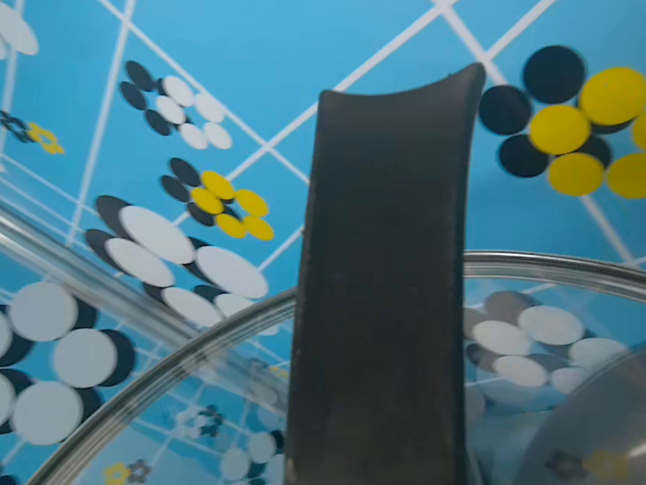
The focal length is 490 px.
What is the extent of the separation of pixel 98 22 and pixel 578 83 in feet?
1.111

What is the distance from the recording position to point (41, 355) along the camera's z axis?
2.194 feet

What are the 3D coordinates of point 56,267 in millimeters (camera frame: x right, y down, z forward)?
(-374, 37, 718)

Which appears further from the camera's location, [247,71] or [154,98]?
[154,98]

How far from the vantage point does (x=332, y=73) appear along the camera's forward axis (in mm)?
342

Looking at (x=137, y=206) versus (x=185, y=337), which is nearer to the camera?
(x=137, y=206)

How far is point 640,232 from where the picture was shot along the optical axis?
32.2 cm

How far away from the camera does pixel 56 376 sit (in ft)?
2.201

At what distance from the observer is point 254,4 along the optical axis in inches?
13.00

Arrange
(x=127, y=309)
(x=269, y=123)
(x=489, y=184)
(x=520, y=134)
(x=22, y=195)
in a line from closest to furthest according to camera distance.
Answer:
(x=520, y=134) → (x=489, y=184) → (x=269, y=123) → (x=22, y=195) → (x=127, y=309)

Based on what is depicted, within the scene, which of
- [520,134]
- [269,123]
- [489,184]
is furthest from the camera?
[269,123]

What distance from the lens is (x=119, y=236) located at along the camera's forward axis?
64.3 centimetres

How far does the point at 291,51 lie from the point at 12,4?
0.242m

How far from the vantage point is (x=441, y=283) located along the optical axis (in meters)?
0.090

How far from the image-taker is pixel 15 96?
51.1 centimetres

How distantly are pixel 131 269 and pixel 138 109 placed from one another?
30.5 cm

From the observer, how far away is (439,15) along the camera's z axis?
281 mm

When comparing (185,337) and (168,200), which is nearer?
(168,200)

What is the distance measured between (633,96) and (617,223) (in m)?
0.092

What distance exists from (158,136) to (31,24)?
0.118m

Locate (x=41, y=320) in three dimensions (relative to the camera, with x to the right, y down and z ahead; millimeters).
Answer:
(-382, 102, 687)

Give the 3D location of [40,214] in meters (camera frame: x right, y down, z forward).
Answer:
(-0.369, -0.030, 0.677)

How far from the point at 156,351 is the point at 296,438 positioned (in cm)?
72.5
